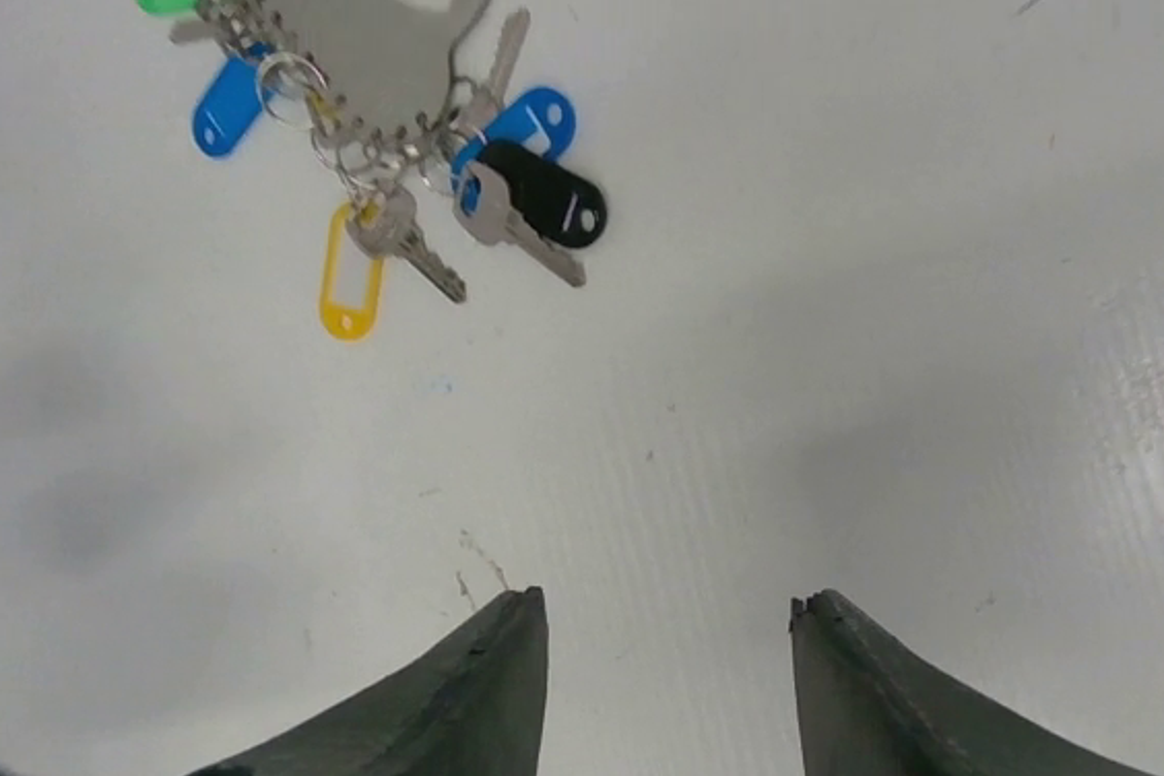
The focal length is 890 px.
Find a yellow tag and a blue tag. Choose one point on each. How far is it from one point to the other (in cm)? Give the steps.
Yellow tag: pixel (349, 320), depth ≈ 32.1 cm
Blue tag: pixel (228, 110), depth ≈ 32.9 cm
Gap in the image plane ≈ 9.4 cm
Depth gap = 32.9 - 32.1 = 0.8 cm
Straight-line distance = sqrt(gap in the image plane^2 + depth gap^2) = sqrt(9.4^2 + 0.8^2) = 9.4 cm
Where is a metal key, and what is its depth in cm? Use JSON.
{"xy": [496, 223], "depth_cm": 29.1}
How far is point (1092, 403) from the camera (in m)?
0.231
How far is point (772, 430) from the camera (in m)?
0.265
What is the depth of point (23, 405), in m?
0.396
